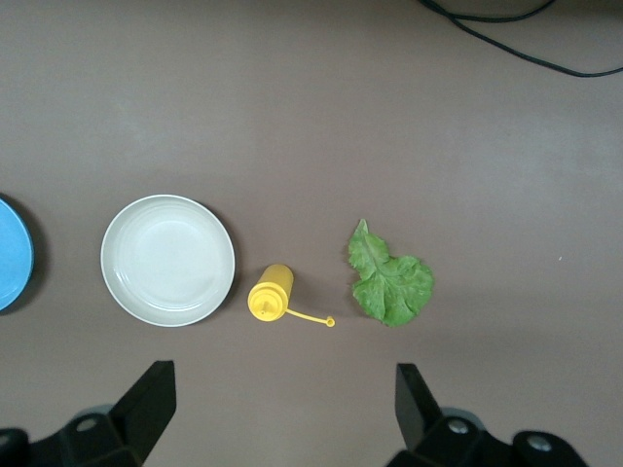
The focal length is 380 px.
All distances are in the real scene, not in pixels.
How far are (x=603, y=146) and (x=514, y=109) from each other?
0.486 feet

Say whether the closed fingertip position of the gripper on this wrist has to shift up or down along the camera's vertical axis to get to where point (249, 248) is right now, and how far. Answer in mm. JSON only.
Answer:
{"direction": "up", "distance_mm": 39}

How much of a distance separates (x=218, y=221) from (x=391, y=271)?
0.267m

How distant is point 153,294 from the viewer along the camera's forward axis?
0.579 meters

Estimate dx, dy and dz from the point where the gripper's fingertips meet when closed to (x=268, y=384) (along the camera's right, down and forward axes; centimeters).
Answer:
(-6.3, 18.1, 44.1)

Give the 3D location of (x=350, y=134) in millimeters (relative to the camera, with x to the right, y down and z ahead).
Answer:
(55, -150, 561)

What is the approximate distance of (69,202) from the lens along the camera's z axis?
571 millimetres

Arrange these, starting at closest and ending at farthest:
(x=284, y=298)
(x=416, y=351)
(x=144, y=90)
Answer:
1. (x=284, y=298)
2. (x=144, y=90)
3. (x=416, y=351)

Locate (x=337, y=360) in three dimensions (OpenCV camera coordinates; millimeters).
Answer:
(37, 200, 601)

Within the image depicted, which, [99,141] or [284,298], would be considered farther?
[99,141]

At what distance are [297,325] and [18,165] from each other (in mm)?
489

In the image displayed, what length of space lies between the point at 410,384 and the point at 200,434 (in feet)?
1.971

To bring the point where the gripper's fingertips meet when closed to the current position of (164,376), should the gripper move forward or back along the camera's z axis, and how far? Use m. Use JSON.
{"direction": "back", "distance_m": 0.024}

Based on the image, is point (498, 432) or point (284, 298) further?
point (498, 432)

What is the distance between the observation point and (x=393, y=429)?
61.5cm

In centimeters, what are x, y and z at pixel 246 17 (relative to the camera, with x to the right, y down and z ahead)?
(-9.7, -31.5, 54.0)

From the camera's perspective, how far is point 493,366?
0.603m

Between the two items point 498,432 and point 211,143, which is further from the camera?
point 498,432

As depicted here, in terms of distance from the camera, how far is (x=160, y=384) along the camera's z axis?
135 mm

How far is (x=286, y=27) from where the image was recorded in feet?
1.777

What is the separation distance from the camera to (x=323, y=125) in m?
0.559

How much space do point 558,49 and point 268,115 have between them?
1.433 ft

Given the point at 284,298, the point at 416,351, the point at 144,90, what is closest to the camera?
the point at 284,298

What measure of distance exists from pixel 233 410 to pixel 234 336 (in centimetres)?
12.6

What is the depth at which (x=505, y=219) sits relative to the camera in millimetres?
576

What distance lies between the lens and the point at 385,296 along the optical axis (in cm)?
56.6

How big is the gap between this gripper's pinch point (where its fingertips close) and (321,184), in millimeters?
429
